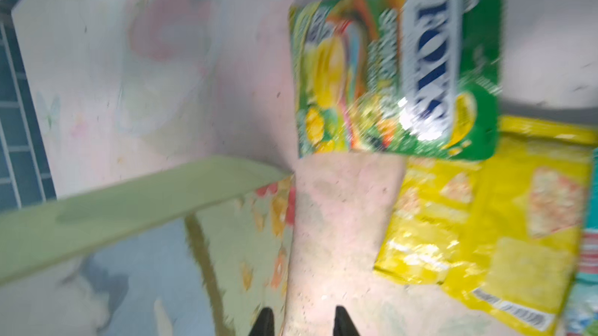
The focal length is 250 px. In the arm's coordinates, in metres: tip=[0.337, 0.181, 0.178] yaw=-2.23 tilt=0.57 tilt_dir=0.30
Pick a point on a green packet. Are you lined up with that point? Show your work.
Green packet: pixel (396, 45)
Going straight down, the gripper lands at: (379, 207)
Error right in the picture: about 0.013 m
Error up in the picture: about 0.124 m
Picture right, in the arm's axes = (cos(yaw), sin(yaw)) = (cos(-2.23), sin(-2.23)) = (-0.612, -0.790)
Picture up, in the arm's axes = (-sin(yaw), cos(yaw)) = (0.790, -0.612)
Move = error right * picture right + error up * picture up = 0.013 * (-0.612, -0.790) + 0.124 * (0.790, -0.612) = (0.090, -0.086) m
Target = tip + move = (0.337, 0.181) + (0.090, -0.086) = (0.427, 0.095) m
Distance to move = sqrt(0.090^2 + (-0.086)^2) = 0.124 m
Lined up (within 0.02 m)? 0.124 >= 0.02, so no
